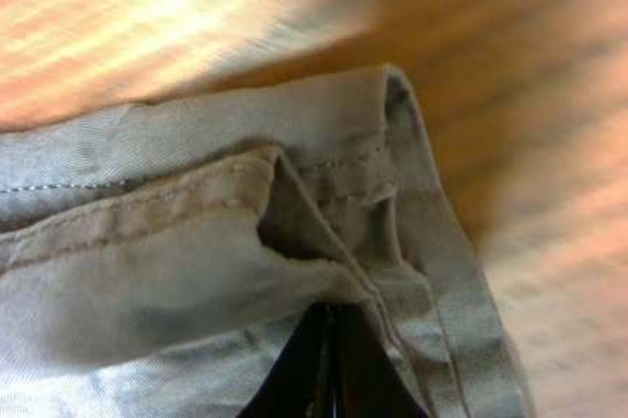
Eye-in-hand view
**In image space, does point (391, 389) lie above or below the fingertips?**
Below.

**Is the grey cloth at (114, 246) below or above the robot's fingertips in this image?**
Above.

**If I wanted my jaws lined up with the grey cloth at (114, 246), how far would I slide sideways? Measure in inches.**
1.7 inches to the left.

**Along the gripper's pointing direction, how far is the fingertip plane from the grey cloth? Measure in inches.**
0.2 inches.

